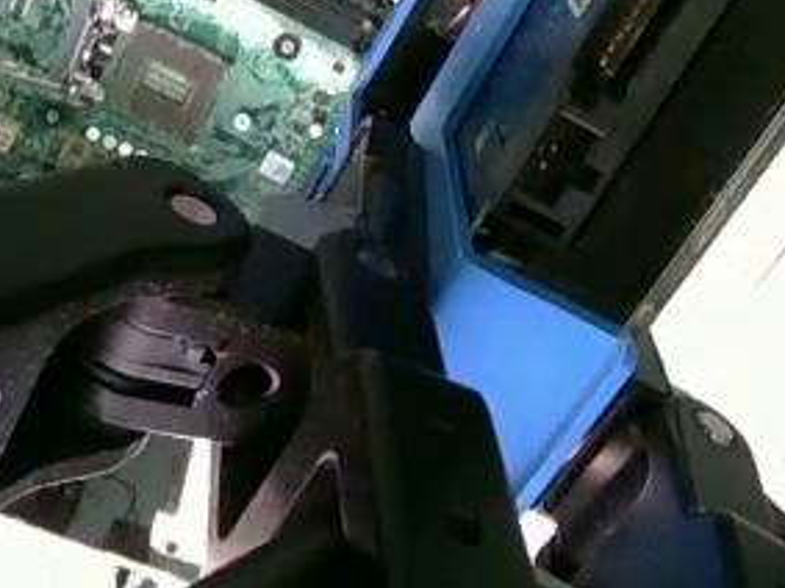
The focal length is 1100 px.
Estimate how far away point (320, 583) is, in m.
0.080
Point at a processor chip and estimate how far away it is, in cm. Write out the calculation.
Position in the image: (165, 76)
Edges: (117, 55), (211, 102)
Apparent size = √((211 − 117)² + (102 − 55)²) = 105 px
Physical size ≈ 4.2 cm
Depth = focal length × physical size ÷ apparent size = 1100 × 4.2 ÷ 105 = 44.0 cm
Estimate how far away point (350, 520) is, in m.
0.084
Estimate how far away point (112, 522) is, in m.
0.401
